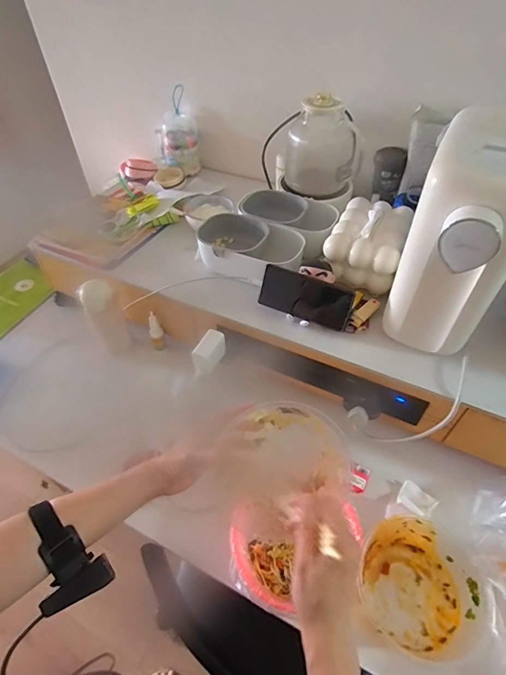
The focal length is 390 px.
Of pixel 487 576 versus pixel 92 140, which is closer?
pixel 487 576

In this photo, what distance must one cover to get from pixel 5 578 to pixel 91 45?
1313 millimetres

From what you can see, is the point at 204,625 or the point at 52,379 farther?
the point at 204,625

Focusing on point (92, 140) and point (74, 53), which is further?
point (92, 140)

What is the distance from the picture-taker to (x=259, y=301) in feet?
2.37

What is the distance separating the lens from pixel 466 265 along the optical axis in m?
0.48

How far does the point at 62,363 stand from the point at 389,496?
0.73 metres

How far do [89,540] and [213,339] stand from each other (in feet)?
1.19

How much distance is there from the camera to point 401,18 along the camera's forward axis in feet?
2.89

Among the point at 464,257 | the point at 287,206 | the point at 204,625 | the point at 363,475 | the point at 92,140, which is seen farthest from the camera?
the point at 92,140

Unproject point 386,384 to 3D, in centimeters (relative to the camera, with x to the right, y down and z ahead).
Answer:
(22.3, 7.9, 64.6)

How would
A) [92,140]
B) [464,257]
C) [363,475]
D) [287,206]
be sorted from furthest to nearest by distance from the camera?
[92,140] → [287,206] → [363,475] → [464,257]

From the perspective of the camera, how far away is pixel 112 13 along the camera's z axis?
1.03m

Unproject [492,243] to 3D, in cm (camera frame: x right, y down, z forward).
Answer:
(28.0, -10.9, 45.2)

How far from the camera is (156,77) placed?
4.044ft

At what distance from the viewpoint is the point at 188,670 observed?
1050 mm

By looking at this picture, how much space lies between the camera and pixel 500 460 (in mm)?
646

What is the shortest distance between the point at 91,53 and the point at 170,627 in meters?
1.62

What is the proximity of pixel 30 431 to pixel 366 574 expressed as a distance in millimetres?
719

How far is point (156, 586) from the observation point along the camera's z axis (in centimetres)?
104.5

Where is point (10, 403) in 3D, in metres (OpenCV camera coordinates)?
(-0.526, 0.144, 0.839)

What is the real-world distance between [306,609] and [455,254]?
417mm

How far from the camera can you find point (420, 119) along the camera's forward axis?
2.523ft
